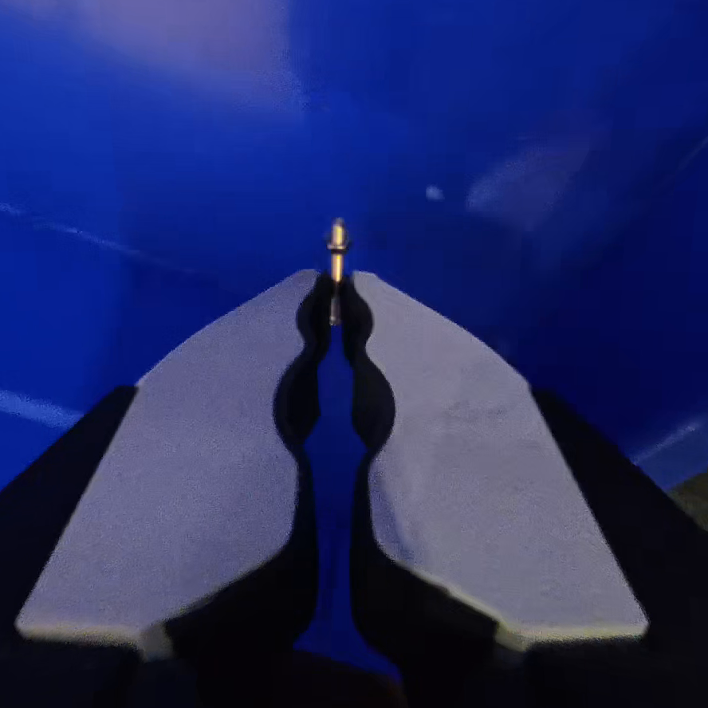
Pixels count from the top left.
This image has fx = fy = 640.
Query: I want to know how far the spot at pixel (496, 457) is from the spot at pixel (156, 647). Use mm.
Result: 46 millimetres
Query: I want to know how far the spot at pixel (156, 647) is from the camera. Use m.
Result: 0.063 metres
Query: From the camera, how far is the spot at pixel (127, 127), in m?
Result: 0.139 metres
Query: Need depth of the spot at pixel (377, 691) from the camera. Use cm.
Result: 12.6 centimetres
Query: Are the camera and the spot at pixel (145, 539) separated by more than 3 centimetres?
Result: yes
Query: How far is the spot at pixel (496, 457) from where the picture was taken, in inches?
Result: 3.3 inches
